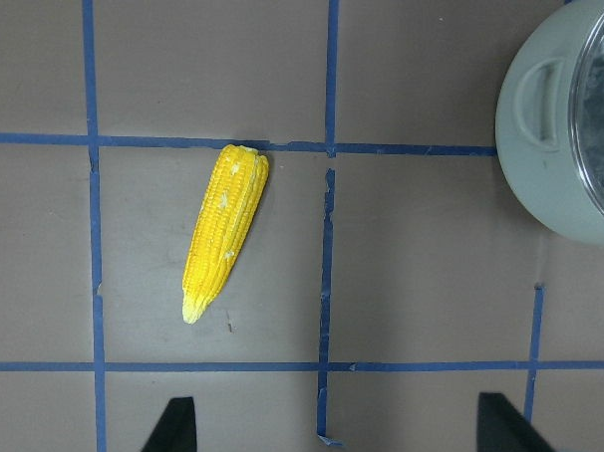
Using the lid as the anchor, which vertical direction in the image is the corn? Answer up or down.
down
Suppose the gripper extends 9 centimeters forward. Do the fingertips end up short of the point level with the lid?
yes
Looking at the image, are the gripper's fingertips to the left or to the right of the lid?
left
is the robot's hand on the left or right of the corn in this shot?
right
